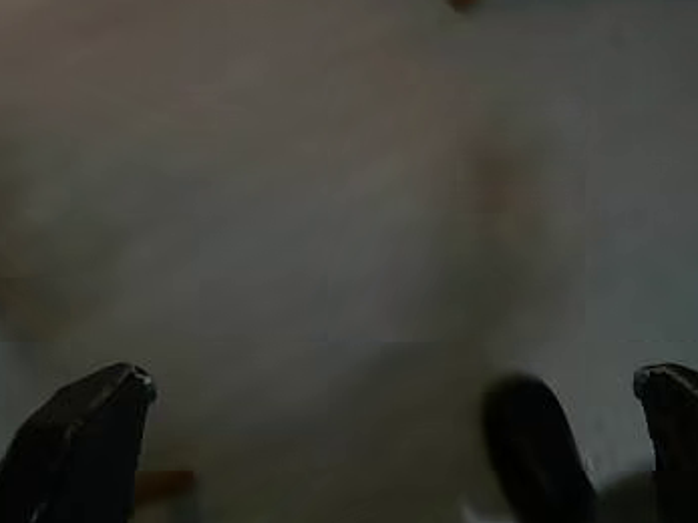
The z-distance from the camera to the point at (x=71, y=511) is 78 mm.
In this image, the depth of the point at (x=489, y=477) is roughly 641 mm.
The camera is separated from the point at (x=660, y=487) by 106 mm.
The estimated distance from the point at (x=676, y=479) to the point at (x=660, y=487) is 7 mm.
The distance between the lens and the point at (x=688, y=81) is 767 mm.
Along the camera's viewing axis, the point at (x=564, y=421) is 636 mm out.
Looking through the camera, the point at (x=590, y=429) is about 660 mm away.
